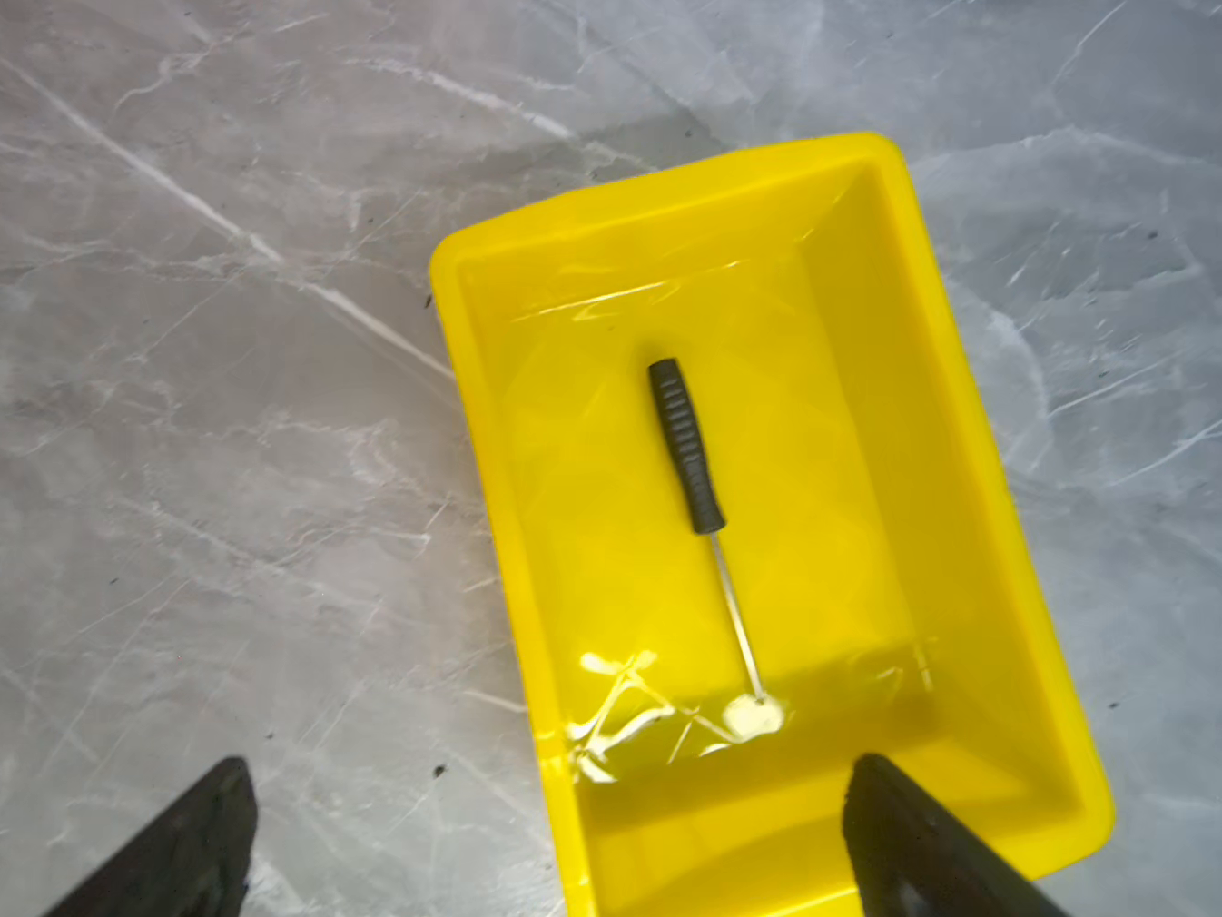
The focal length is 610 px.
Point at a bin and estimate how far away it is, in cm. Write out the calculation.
Pixel: (973, 400)
Endpoints: (510, 619), (1012, 496)
Size in the image = sqrt((1012 - 510)**2 + (619 - 496)**2) = 517 px
Actual size ~ 17.5 cm
Depth = focal length * actual size / size in the image = 610 * 17.5 / 517 = 20.6 cm
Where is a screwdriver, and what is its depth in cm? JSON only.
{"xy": [685, 448], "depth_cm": 26.5}
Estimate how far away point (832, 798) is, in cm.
24.7
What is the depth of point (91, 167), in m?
0.306
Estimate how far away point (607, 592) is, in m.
0.274
